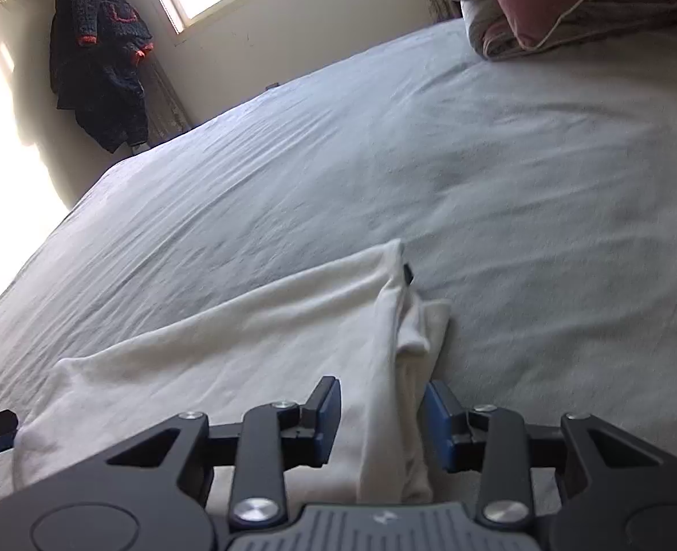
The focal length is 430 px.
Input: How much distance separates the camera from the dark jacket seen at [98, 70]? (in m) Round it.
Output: 1.86 m, roughly.
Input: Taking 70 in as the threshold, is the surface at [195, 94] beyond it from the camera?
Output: Yes
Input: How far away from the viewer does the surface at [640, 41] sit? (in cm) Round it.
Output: It's 42 cm away.
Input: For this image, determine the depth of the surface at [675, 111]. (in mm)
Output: The depth is 266 mm.
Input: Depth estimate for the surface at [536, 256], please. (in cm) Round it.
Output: Roughly 23 cm.
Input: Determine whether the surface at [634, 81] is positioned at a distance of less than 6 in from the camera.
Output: No
